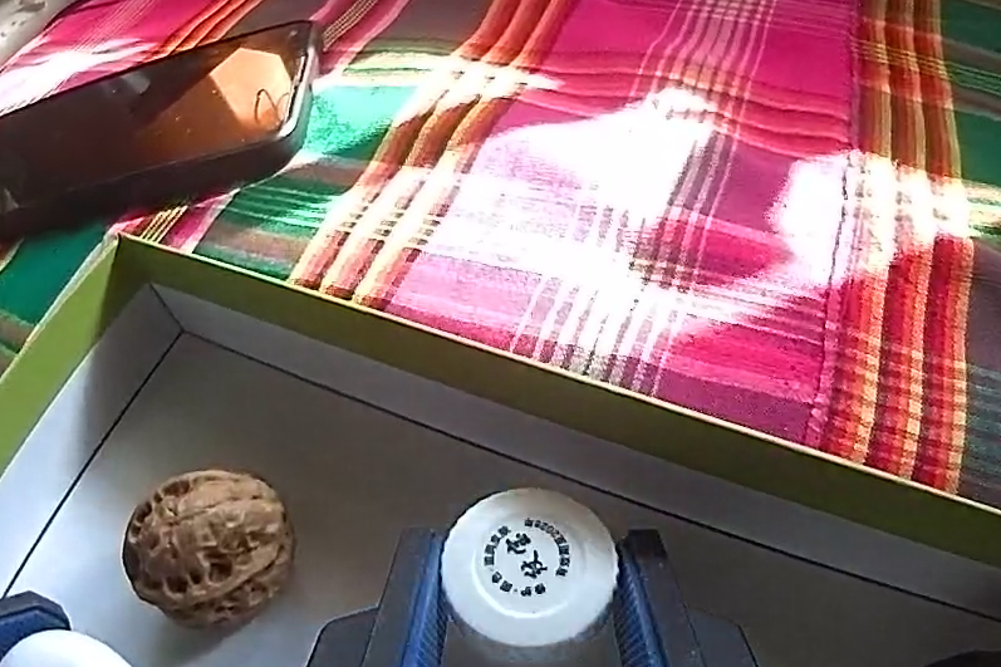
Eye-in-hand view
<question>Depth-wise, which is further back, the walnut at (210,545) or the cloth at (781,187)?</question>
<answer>It would be the cloth.</answer>
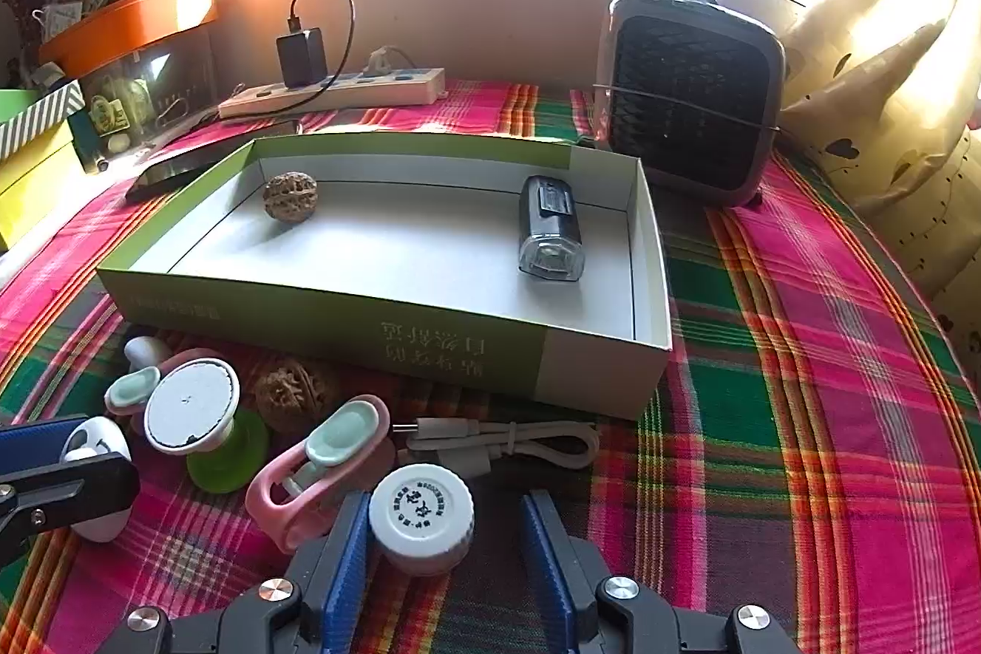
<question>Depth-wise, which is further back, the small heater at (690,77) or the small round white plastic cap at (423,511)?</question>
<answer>It would be the small heater.</answer>
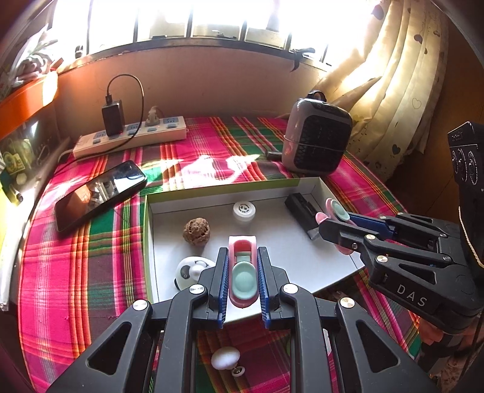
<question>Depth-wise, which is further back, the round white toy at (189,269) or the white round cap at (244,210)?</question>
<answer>It would be the white round cap.</answer>
